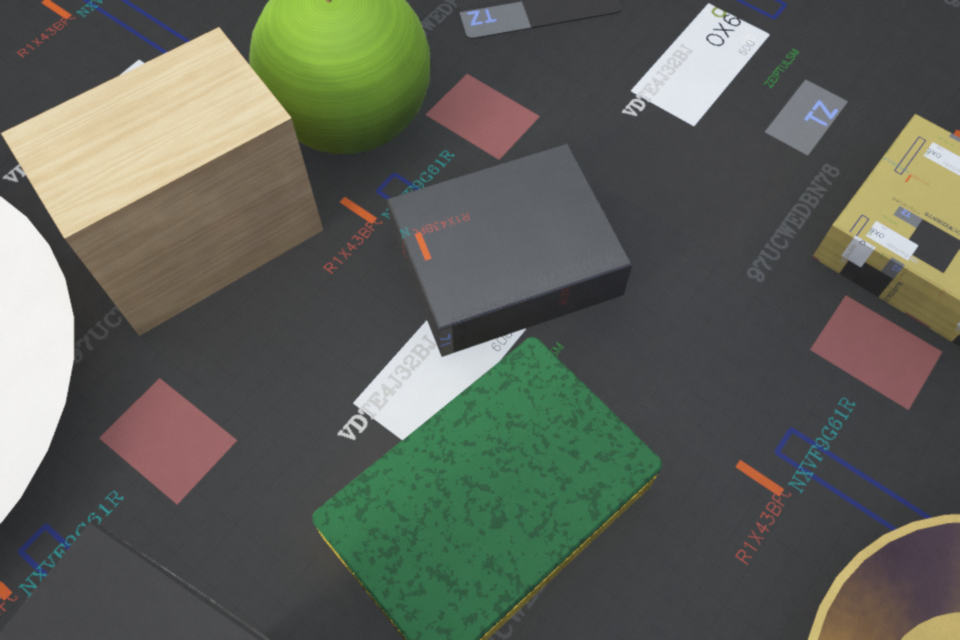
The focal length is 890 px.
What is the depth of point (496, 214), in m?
0.387
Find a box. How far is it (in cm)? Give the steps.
Pixel: (507, 248)
Edge pixels: (411, 279), (604, 213)
Size in pixels = √((604 - 411)² + (279 - 213)²) = 204 px
Real size ≈ 8.8 cm
Distance from the camera = focal length × real size / size in pixels = 890 × 8.8 / 204 = 38.4 cm
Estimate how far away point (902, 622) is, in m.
0.330
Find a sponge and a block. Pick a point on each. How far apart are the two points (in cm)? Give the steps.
Sponge: pixel (487, 499), depth ≈ 33.1 cm
Block: pixel (171, 178), depth ≈ 33.2 cm
Difference across the image ≈ 16.8 cm
Depth difference = 33.2 - 33.1 = 0.1 cm
Straight-line distance = √(difference across the image² + depth difference²) = √(16.8² + 0.1²) = 16.8 cm
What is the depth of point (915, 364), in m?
0.385
